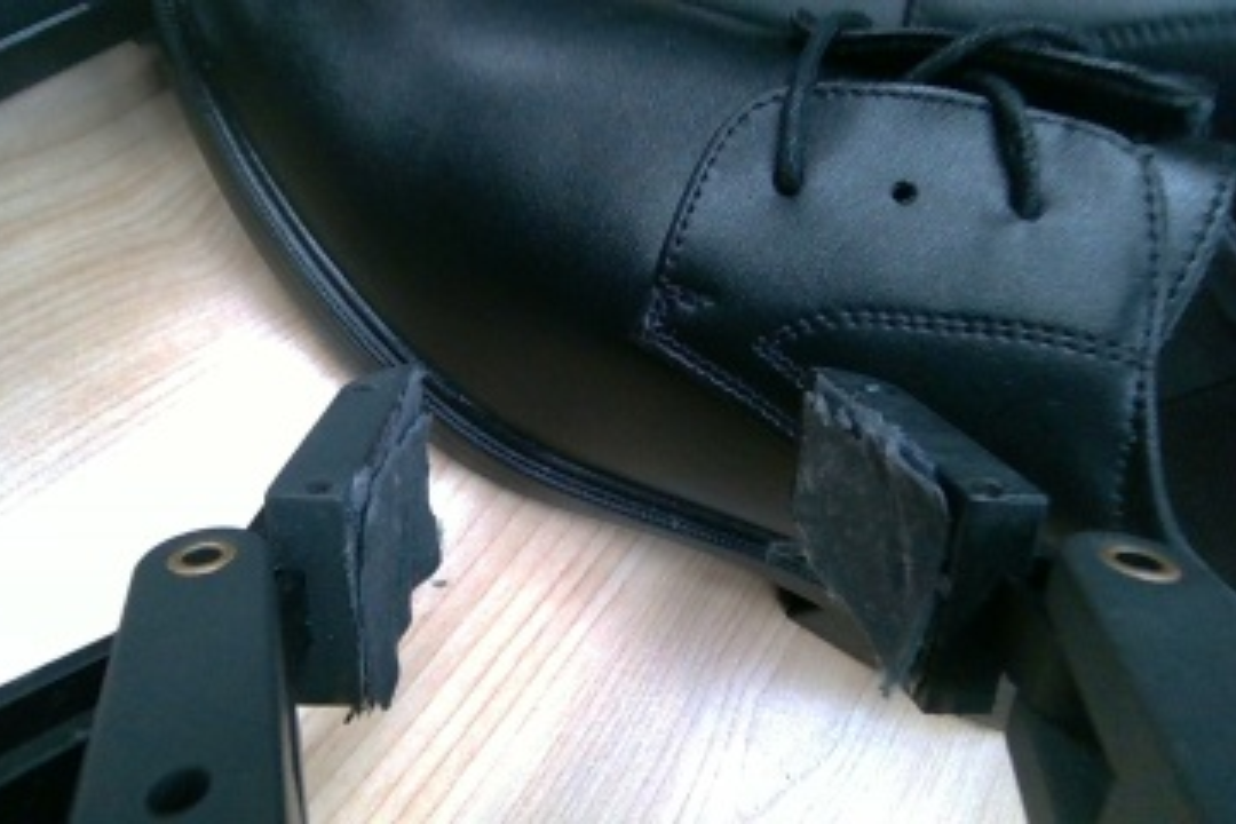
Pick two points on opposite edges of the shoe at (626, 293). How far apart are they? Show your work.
True size ≈ 15.6 cm
Opposite edges: (279, 271), (1174, 330)
Apparent size = √((1174 − 279)² + (330 − 271)²) = 897 px
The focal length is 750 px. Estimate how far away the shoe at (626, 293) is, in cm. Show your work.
Distance from the camera = focal length × true size / apparent size = 750 × 15.6 / 897 = 13.0 cm
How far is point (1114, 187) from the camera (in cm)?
9.8
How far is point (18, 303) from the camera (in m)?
0.151
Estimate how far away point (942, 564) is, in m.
0.072
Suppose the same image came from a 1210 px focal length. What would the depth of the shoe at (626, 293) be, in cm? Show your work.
Distance from the camera = focal length × true size / apparent size = 1210 × 15.6 / 897 = 21.0 cm
